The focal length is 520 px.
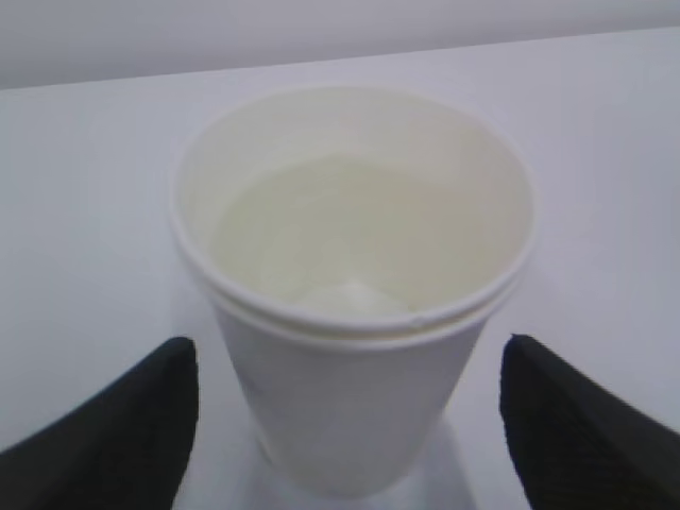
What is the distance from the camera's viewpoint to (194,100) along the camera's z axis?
11.94 inches

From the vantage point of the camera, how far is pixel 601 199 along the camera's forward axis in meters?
0.241

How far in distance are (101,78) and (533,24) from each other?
0.319 meters

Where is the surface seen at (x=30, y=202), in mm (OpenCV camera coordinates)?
(-135, -15, 229)

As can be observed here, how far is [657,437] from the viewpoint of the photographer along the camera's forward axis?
73 mm

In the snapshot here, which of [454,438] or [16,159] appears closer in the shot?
[454,438]

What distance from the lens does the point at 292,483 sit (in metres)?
0.142

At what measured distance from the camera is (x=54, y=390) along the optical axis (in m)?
0.161

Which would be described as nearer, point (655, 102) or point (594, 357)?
point (594, 357)

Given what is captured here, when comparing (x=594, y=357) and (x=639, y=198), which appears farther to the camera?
(x=639, y=198)

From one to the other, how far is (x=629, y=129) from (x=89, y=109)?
0.298 meters

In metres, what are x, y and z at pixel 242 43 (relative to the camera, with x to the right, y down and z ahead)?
(-0.066, -0.132, 0.356)

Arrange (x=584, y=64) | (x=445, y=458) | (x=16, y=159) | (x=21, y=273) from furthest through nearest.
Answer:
(x=584, y=64) → (x=16, y=159) → (x=21, y=273) → (x=445, y=458)

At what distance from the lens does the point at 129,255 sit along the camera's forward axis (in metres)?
0.206

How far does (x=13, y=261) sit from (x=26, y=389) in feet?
0.204

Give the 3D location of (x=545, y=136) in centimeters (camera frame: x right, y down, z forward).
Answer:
(11.0, -5.4, 28.2)

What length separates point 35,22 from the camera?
12.41 inches

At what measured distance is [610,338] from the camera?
0.181 m

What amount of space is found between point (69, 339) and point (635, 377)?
7.30 inches

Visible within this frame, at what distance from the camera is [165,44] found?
1.129ft

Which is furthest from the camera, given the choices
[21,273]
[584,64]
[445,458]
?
[584,64]

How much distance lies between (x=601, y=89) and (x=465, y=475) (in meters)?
0.271
